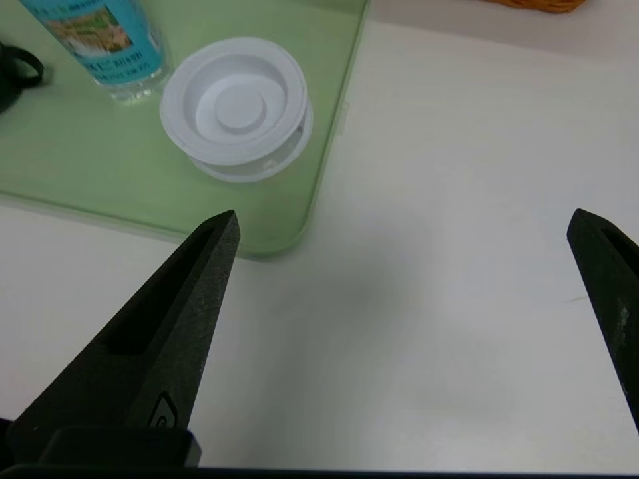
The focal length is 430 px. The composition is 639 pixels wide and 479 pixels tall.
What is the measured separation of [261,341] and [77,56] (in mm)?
233

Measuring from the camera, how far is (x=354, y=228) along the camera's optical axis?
12.41 inches

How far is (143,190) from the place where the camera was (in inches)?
13.42

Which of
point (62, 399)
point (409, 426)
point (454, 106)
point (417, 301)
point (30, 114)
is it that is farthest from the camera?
point (30, 114)

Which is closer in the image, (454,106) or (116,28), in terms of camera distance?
(116,28)

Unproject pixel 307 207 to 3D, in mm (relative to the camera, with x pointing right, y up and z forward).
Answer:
(-8, 24, 322)

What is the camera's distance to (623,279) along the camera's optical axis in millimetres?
85

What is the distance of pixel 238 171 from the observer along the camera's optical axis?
0.33m

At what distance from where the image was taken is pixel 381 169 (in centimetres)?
32.6

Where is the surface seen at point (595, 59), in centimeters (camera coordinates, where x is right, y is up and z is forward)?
(22.8, 14.9, 33.4)

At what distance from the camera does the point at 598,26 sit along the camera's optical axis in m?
0.34

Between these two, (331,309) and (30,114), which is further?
(30,114)

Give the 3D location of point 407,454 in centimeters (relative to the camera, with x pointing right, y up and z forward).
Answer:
(5.6, -13.7, 26.8)

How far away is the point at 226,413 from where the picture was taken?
0.29 meters

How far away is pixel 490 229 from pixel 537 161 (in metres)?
0.07

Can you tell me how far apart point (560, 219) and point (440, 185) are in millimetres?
91

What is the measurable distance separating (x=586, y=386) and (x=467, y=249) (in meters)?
0.12

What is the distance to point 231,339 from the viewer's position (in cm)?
30.2

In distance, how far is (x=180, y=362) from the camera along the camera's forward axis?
0.08 meters

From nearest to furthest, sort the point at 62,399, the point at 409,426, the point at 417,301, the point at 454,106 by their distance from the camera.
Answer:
1. the point at 62,399
2. the point at 409,426
3. the point at 417,301
4. the point at 454,106

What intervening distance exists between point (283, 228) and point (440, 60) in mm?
190

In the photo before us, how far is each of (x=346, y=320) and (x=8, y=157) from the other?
293 mm

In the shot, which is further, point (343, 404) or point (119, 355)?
point (343, 404)
